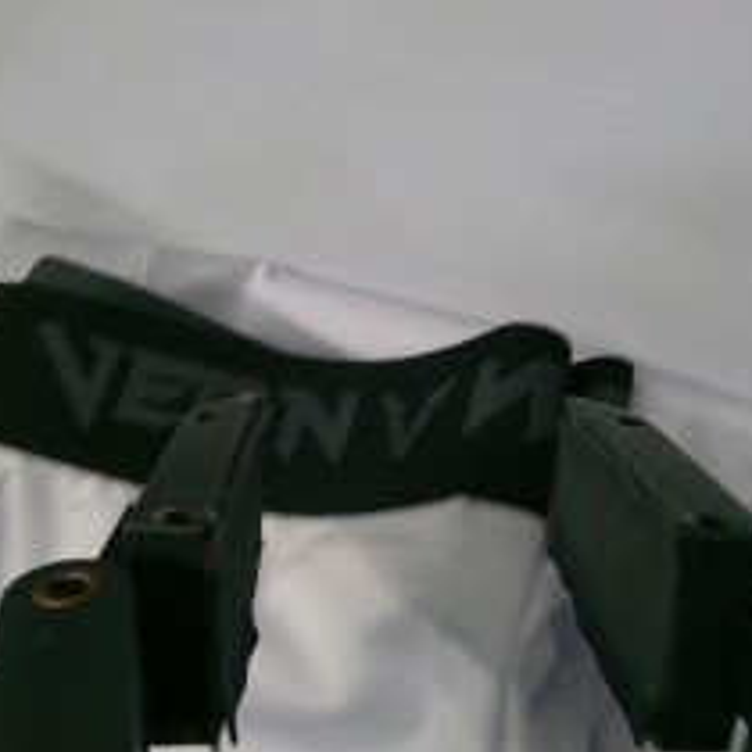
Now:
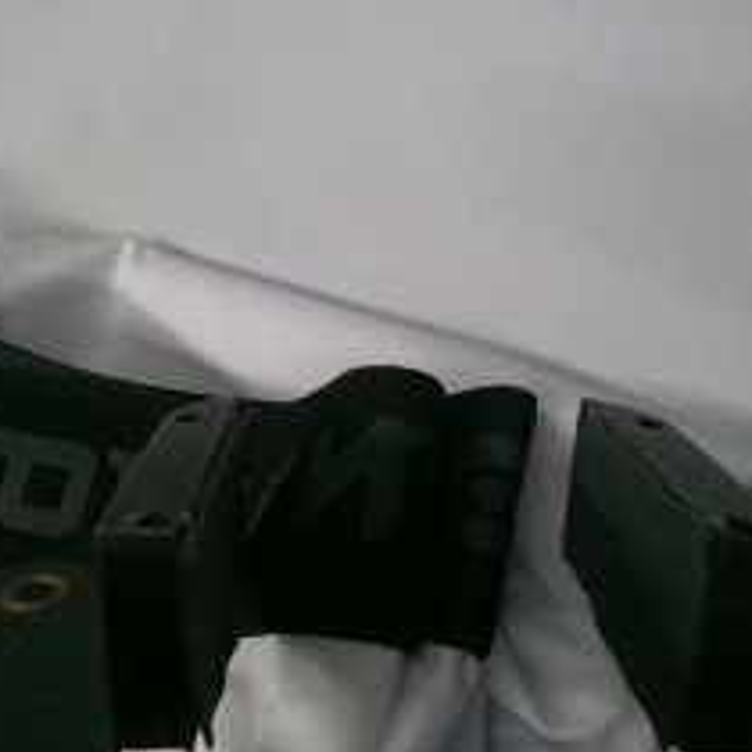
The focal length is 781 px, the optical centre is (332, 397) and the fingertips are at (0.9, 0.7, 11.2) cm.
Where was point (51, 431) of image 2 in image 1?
[235, 368]
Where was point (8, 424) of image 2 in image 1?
[201, 360]
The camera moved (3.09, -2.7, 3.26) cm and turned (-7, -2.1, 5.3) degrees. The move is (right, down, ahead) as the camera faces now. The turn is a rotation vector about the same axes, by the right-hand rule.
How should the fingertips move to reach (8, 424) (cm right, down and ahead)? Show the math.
Same point in image 1: (201, 360)
Lens distortion: small
With the camera's turn undone = (201, 360) rotated by (7, 2.1, -5.3) degrees = (222, 275)
Shift in x = 222 - 8 = 214 px
Pixels from centre = 222 - 332 = -110 px
Depth = (focal length · move right - pixels from centre · move ahead) / shift = (781 · 3.09 - (-110) · 3.26) / 214 = (2413.29 - (-358.6)) / 214 = 2771.89 / 214 = 13.0 cm
Right of the camera = (x - centre x) · depth / focal length = (8 - 332) · 13.0 / 781 = -5.4 cm
Down from the camera = (y - centre y) · depth / focal length = (424 - 397) · 13.0 / 781 = 0.4 cm
From the fingertips = (right, down, depth) - fingertips = (-5.4, 0.4, 13.0) - (0.9, 0.7, 11.2) = (-6.3, -0.3, 1.8) cm
Would closing now pinch that exact spot? no
